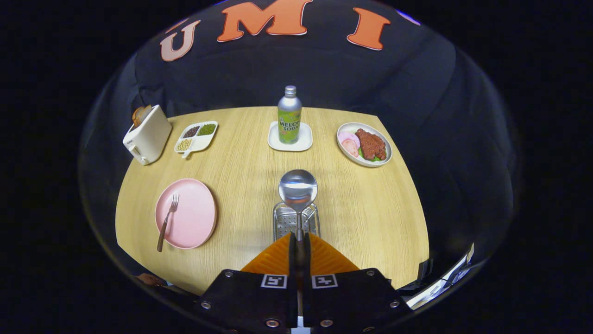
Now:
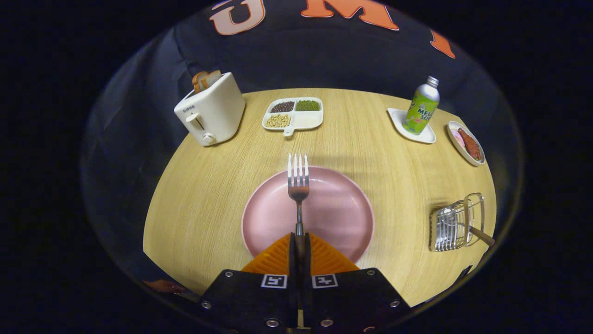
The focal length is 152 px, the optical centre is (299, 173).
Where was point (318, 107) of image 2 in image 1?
[212, 131]
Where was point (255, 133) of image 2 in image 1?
[171, 154]
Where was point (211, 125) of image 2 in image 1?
[144, 152]
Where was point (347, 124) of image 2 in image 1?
[228, 142]
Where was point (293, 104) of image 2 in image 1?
[198, 128]
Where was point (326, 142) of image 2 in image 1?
[209, 160]
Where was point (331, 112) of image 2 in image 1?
[222, 133]
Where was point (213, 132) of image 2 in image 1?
[146, 156]
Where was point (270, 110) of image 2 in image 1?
[183, 135]
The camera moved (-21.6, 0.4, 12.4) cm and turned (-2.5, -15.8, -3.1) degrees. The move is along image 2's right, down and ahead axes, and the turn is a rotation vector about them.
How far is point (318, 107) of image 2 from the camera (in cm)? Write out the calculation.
Same point in image 1: (212, 131)
Lens distortion: too large to triangulate
Depth by eye ≈ 39.0 cm
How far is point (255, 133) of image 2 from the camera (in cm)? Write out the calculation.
Same point in image 1: (171, 154)
Lens distortion: too large to triangulate
Depth by eye ≈ 38.1 cm
